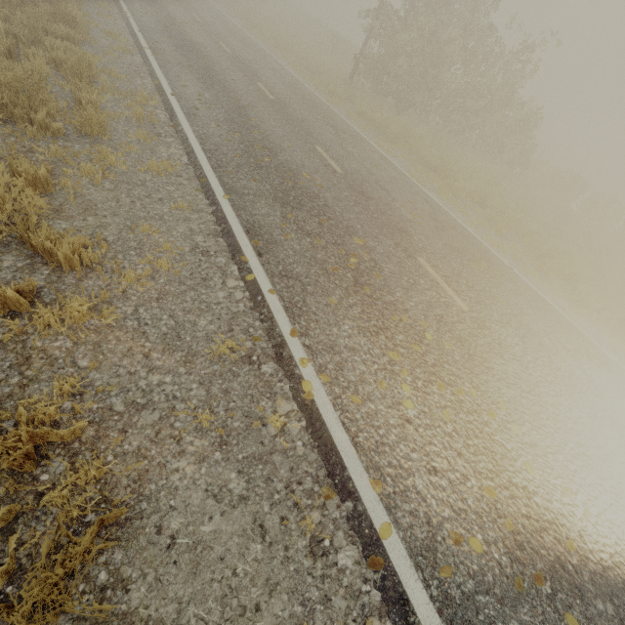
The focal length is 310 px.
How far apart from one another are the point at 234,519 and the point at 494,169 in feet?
61.6

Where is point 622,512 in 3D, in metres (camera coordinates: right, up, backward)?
(3.83, -2.47, -3.86)

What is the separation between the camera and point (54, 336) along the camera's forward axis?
10.4ft

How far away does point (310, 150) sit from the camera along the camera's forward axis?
8680mm

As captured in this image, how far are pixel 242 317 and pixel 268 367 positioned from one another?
0.81 m

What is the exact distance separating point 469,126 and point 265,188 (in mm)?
17169

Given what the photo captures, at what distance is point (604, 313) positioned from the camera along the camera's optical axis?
27.7ft

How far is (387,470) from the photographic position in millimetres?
3264

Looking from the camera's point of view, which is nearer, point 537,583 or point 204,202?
point 537,583

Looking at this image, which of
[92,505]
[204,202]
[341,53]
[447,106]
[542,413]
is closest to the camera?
[92,505]

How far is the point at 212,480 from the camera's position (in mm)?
2809

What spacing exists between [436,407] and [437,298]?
2405mm

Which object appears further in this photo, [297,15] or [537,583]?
[297,15]

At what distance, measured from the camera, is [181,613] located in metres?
2.20

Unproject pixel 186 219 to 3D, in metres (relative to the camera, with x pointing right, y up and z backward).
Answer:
(-2.10, 1.55, -5.18)

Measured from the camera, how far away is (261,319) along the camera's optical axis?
4.22m

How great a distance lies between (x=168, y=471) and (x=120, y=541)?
21.4 inches

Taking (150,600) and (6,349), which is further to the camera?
(6,349)

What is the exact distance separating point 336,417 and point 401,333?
6.14 ft

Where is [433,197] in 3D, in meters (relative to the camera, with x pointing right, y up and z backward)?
(3.92, 3.73, -10.16)

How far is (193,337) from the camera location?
3.73 m

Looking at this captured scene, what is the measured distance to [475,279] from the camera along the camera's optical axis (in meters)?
6.86

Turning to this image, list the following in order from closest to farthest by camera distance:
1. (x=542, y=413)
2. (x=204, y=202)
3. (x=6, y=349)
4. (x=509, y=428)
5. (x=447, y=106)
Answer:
(x=6, y=349)
(x=509, y=428)
(x=542, y=413)
(x=204, y=202)
(x=447, y=106)
